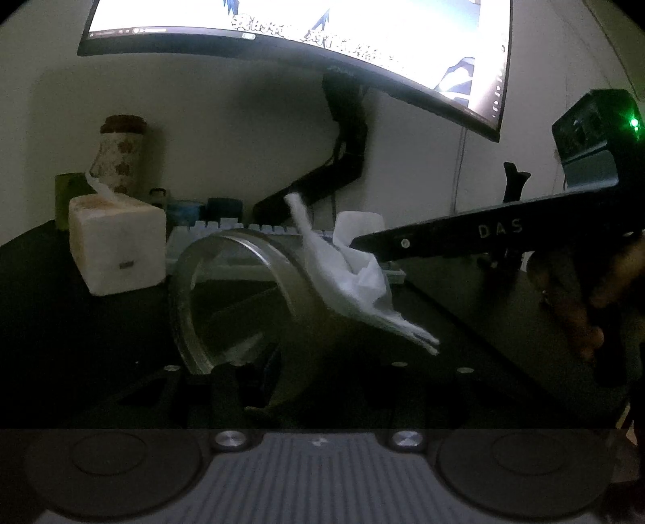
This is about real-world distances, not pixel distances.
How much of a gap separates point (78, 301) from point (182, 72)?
457 mm

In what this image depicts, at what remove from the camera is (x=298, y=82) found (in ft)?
1.611

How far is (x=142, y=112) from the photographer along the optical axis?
0.423 meters

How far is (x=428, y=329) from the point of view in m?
0.286

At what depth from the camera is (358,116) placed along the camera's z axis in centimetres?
49.3

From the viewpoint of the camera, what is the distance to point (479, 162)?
2.253 ft

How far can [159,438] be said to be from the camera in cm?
5.4

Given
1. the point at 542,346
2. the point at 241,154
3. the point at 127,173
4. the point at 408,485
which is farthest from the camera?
the point at 241,154

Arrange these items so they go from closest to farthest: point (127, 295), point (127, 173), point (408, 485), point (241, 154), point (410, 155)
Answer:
point (408, 485), point (127, 295), point (127, 173), point (241, 154), point (410, 155)

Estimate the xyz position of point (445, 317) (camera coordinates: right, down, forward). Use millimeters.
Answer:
(148, 43, 322)

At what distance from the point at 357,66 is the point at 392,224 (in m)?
0.431

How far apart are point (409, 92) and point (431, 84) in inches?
1.65

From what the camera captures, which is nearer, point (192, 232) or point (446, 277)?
point (192, 232)

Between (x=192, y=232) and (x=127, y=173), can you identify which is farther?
(x=127, y=173)

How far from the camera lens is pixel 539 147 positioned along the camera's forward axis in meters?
0.738

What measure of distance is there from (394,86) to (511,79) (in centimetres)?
69.7

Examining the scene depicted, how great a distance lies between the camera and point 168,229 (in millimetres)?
415

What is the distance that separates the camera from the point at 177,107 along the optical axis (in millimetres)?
442

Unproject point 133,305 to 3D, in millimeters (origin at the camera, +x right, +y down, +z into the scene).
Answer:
(-161, 22, 228)

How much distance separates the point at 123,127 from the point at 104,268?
30.6 centimetres

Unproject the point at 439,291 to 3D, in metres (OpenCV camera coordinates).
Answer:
(0.173, 0.016, 0.400)

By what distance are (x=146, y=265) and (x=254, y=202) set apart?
33.5 centimetres

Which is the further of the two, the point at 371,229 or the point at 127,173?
the point at 127,173
